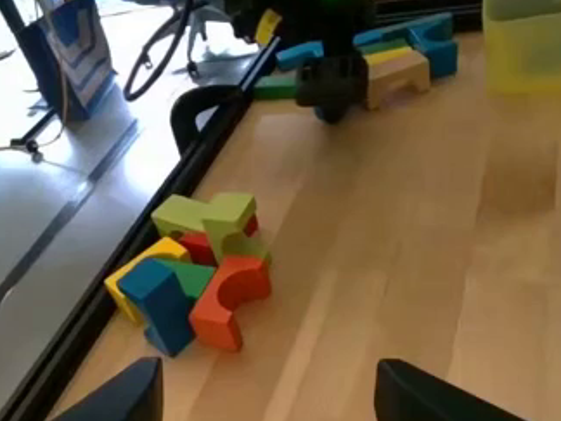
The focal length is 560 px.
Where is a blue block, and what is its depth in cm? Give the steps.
Location: (151, 286)
Endpoints: (137, 265), (184, 346)
Size in the image = sqrt((184 - 137)^2 + (346 - 265)^2) = 94 px
True size: about 6.5 cm
Distance = focal length * true size / size in the image = 560 * 6.5 / 94 = 38.7 cm
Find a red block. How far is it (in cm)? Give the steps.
Location: (239, 286)
Endpoints: (208, 343), (255, 258)
Size in the image = sqrt((255 - 208)^2 + (343 - 258)^2) = 97 px
True size: about 6.7 cm
Distance = focal length * true size / size in the image = 560 * 6.7 / 97 = 38.7 cm
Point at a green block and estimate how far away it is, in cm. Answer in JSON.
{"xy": [193, 274], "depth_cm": 39.6}
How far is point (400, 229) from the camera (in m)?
0.408
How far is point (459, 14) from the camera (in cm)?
58.6
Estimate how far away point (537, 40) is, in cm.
44.8
